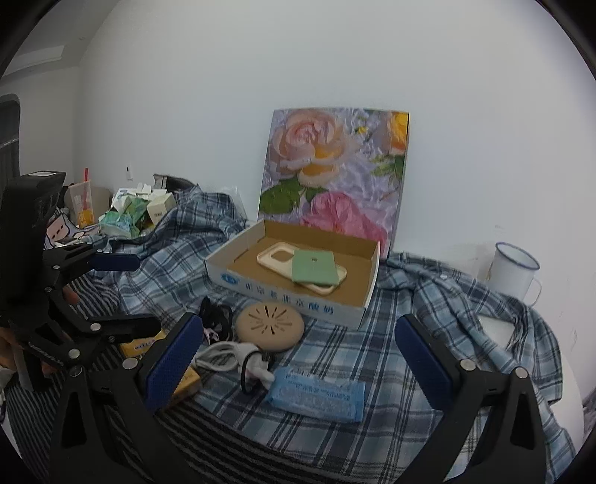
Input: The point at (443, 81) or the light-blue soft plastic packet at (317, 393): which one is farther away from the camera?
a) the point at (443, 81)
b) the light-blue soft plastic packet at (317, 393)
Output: a) the point at (443, 81)
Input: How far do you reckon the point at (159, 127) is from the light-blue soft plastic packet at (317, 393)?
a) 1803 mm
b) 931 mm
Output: b) 931 mm
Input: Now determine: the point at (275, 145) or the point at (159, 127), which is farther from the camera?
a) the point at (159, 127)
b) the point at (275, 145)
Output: a) the point at (159, 127)
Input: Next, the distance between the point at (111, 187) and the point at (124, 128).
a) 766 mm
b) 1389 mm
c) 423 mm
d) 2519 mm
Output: c) 423 mm
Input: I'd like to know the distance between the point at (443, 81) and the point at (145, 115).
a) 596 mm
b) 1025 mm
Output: b) 1025 mm
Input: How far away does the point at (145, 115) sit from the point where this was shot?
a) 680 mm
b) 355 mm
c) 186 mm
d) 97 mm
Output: a) 680 mm
